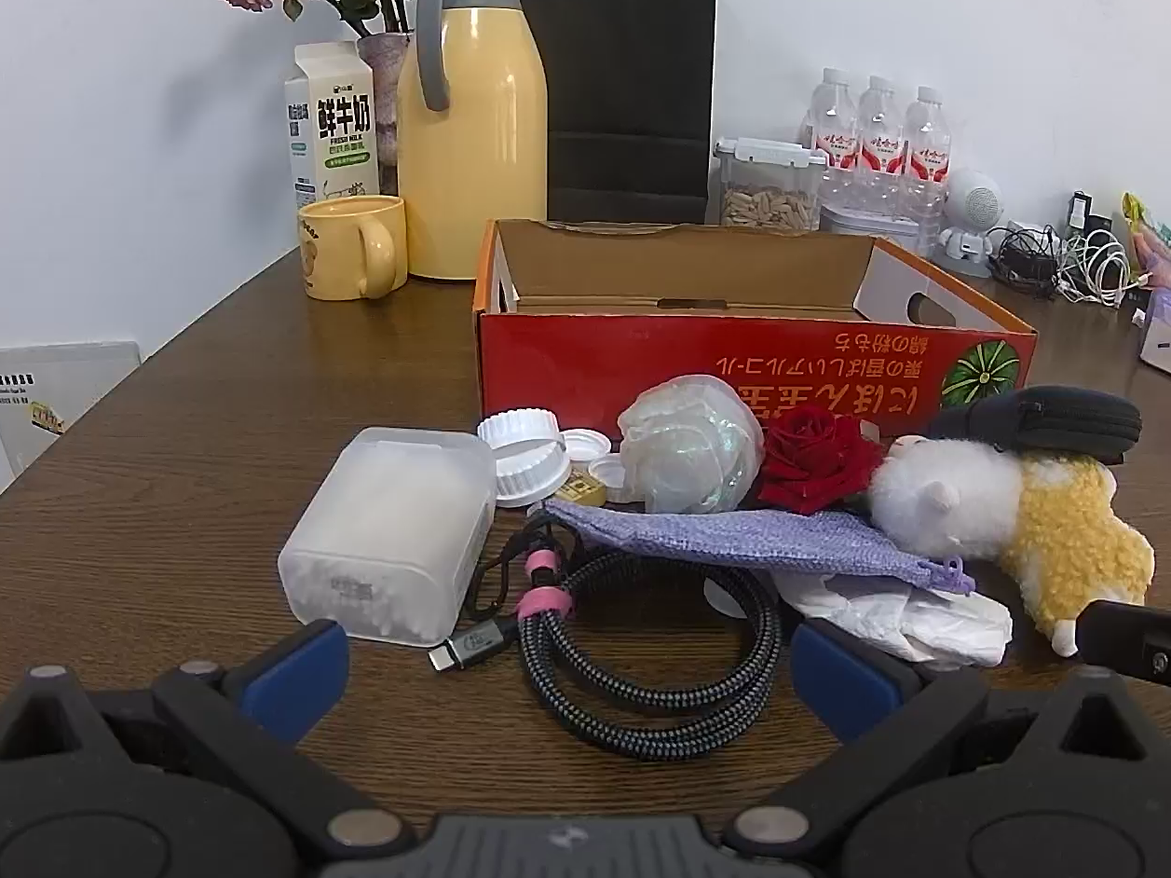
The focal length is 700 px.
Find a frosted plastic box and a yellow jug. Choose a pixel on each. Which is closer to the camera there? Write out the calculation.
Frosted plastic box: at (381, 552), depth ≈ 22.8 cm
Yellow jug: at (469, 102), depth ≈ 53.0 cm
Depths: 22.8 < 53.0
Answer: frosted plastic box
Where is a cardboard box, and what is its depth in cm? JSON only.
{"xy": [588, 316], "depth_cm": 32.1}
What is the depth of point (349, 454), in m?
0.272
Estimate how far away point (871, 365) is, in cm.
35.1
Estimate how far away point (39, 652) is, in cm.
21.5
